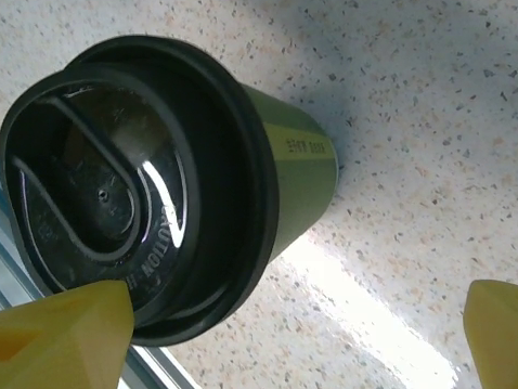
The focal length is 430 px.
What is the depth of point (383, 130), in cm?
20.1
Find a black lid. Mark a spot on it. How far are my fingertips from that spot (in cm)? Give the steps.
Where the fingertips would meet: at (297, 301), depth ≈ 9.3 cm
Black lid: at (136, 158), depth ≈ 10.6 cm
Ahead = object depth - fingertip depth = 10.6 - 9.3 = 1.3 cm
Right of the fingertips ≈ -4.0 cm
Down from the fingertips ≈ -3.1 cm
Total distance = √(ahead² + right² + down²) = √(1.3² + (-4.0)² + (-3.1)²) = 5.2 cm
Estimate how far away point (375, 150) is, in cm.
20.3
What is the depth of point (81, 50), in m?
0.280
